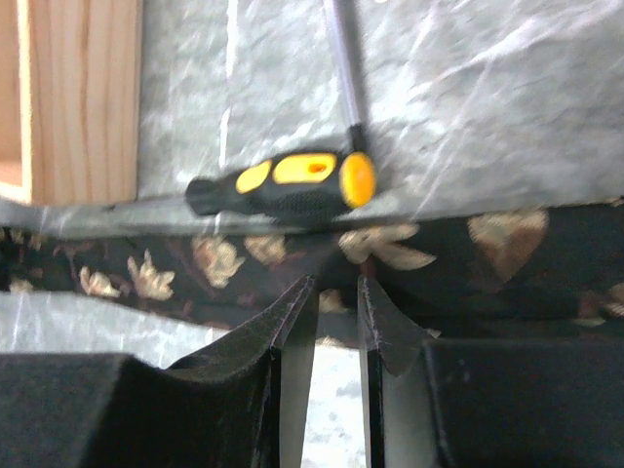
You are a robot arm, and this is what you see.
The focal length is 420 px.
Operator: Tell me by how much the spot at (x=526, y=100) is farther from the camera than the spot at (x=623, y=406).
A) 9.3cm
B) 0.9cm
C) 2.0cm
D) 4.3cm
Robot: A
Operator: What distance separates the spot at (x=471, y=279) from the spot at (x=451, y=320)?
Robot: 1.7cm
Operator: How far away does the spot at (x=471, y=279) sit from the point where this was shot?
A) 6.2cm
B) 13.0cm
C) 58.4cm
D) 27.6cm
Robot: B
Operator: How far away from the viewer does the spot at (x=484, y=69) sit?
A) 23.6cm
B) 12.7cm
Robot: B
Operator: Does the spot at (x=442, y=101) or the spot at (x=303, y=98) sit farther from the camera?
A) the spot at (x=303, y=98)
B) the spot at (x=442, y=101)
Robot: A
Operator: Say whether the spot at (x=451, y=320) is located less than 20cm from the camera that shot this.
A) No
B) Yes
Robot: B
Operator: How far apart are the spot at (x=484, y=69) and the spot at (x=526, y=100) in real space, point to point?
Robot: 1.7cm
